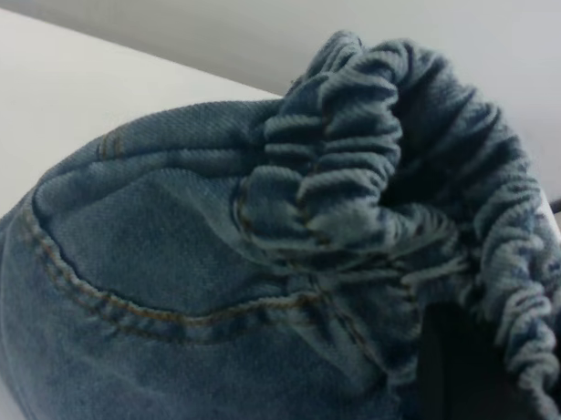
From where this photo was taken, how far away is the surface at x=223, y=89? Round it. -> roughly 20 inches
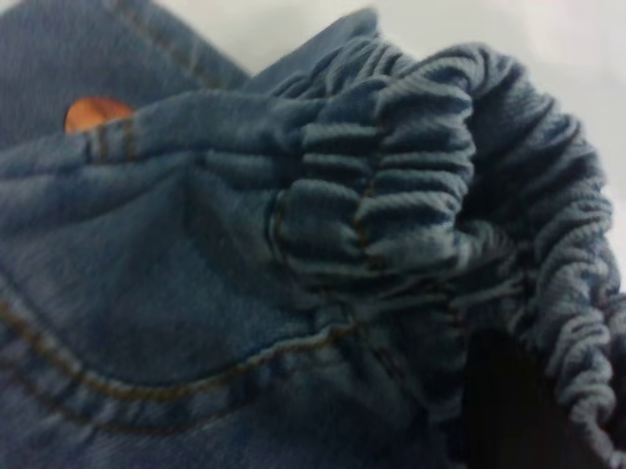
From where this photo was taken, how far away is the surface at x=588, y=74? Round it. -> roughly 15 inches
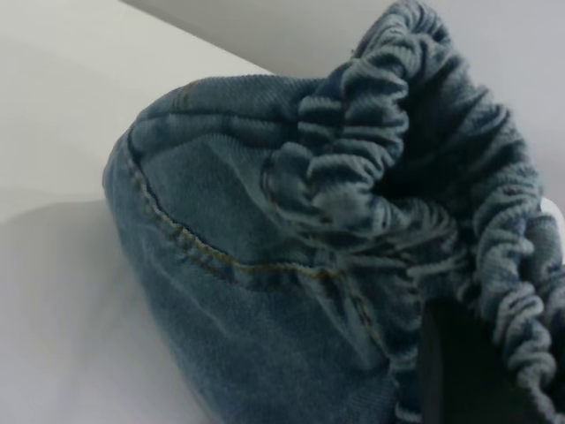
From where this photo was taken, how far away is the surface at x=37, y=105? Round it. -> roughly 14 inches
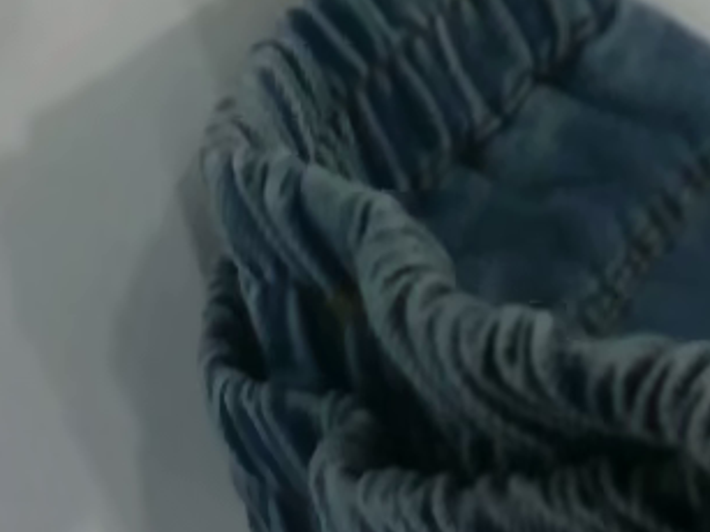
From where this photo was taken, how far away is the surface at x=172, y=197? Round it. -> roughly 10 inches
